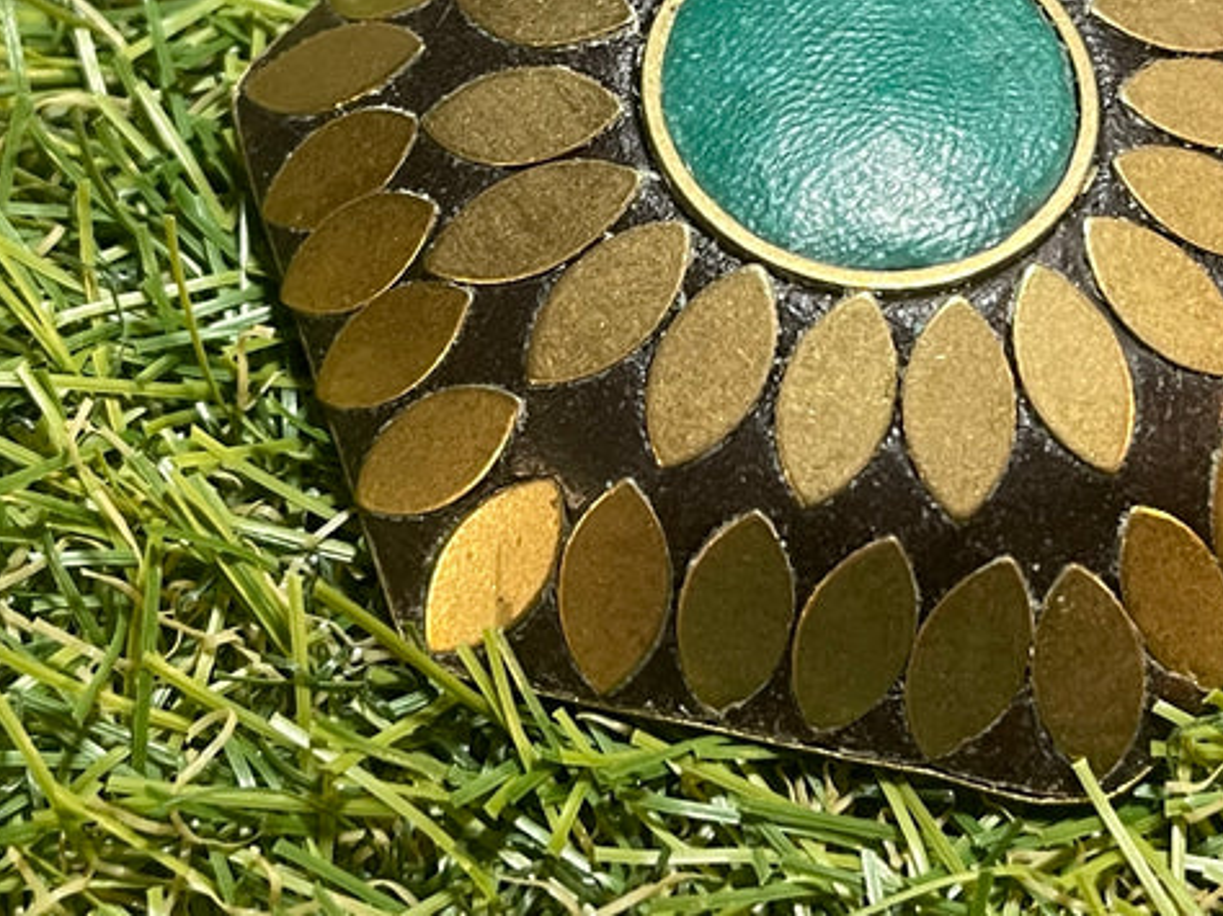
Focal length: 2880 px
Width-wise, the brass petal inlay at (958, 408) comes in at 0.005 m.
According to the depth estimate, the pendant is 0.134 m from the camera.
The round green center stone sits 0.137 m from the camera.
